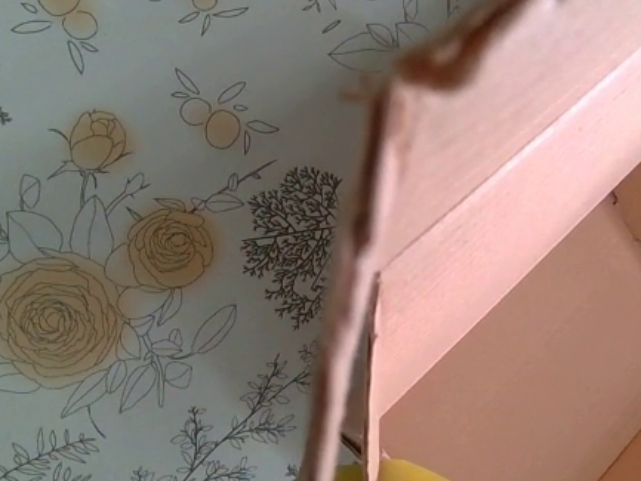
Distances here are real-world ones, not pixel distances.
Q1. How far is pixel (335, 136) from pixel (344, 91)?
A1. 1.6 cm

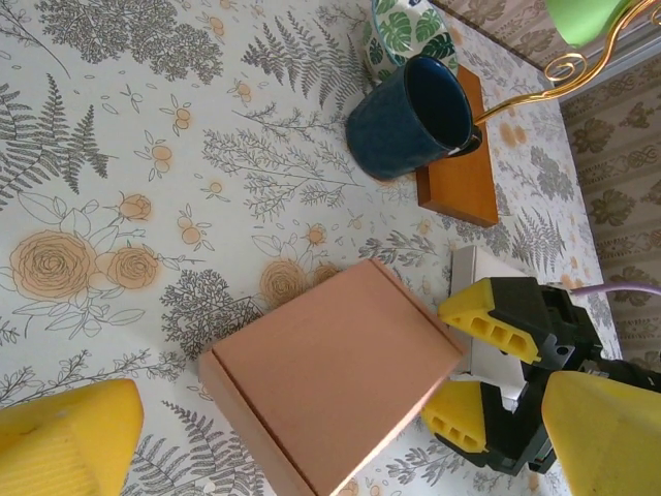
Q2. How far is pixel (153, 307) from pixel (580, 94)?
A2. 85.1 cm

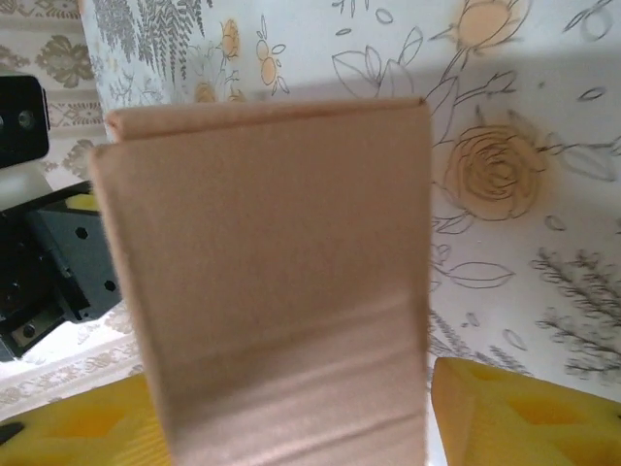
Q3. How far is pixel (33, 373) from pixel (47, 74)?
A3. 46.4 cm

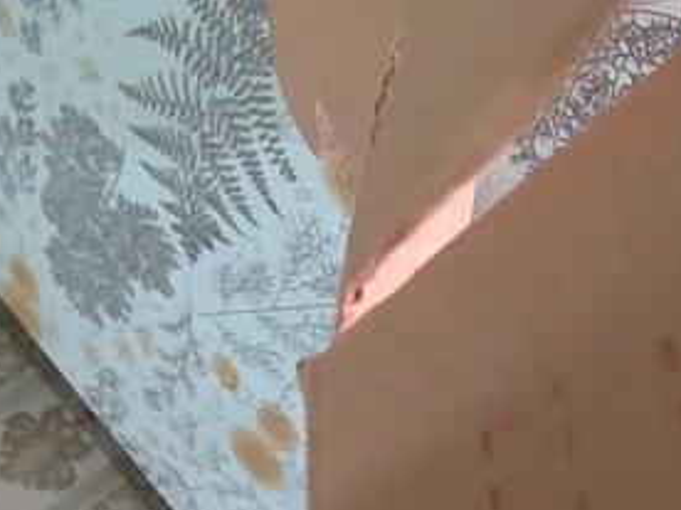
Q4. How far is pixel (38, 420) from pixel (228, 503)?
A4. 21.1 cm

